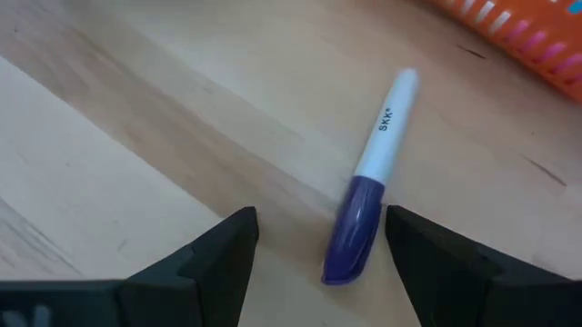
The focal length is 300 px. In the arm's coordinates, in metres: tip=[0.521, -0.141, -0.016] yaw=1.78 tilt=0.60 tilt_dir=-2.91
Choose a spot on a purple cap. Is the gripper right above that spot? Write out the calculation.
Purple cap: pixel (369, 185)
Spot straight below the gripper: (320, 215)
Offset right in the image: about 0.015 m
Offset up in the image: about 0.009 m
Image right, in the arm's axes = (cos(yaw), sin(yaw)) = (cos(1.78), sin(1.78)) = (-0.208, 0.978)
Image up, in the arm's axes = (-sin(yaw), cos(yaw)) = (-0.978, -0.208)
Move = offset right * image right + offset up * image up = 0.015 * (-0.208, 0.978) + 0.009 * (-0.978, -0.208) = (-0.012, 0.013) m
Goal = tip + move = (0.521, -0.141) + (-0.012, 0.013) = (0.509, -0.128) m
Distance to move = sqrt((-0.012)^2 + 0.013^2) = 0.018 m
Lined up (within 0.02 m)? 0.018 < 0.02, so yes
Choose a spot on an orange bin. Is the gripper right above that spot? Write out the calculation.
Orange bin: pixel (518, 36)
Spot straight below the gripper: (320, 215)
Offset right in the image: about 0.076 m
Offset up in the image: about 0.067 m
Image right, in the arm's axes = (cos(yaw), sin(yaw)) = (cos(1.78), sin(1.78)) = (-0.208, 0.978)
Image up, in the arm's axes = (-sin(yaw), cos(yaw)) = (-0.978, -0.208)
Move = offset right * image right + offset up * image up = 0.076 * (-0.208, 0.978) + 0.067 * (-0.978, -0.208) = (-0.081, 0.060) m
Goal = tip + move = (0.521, -0.141) + (-0.081, 0.060) = (0.440, -0.081) m
Distance to move = sqrt((-0.081)^2 + 0.060^2) = 0.101 m
Lined up (within 0.02 m)? 0.101 >= 0.02, so no
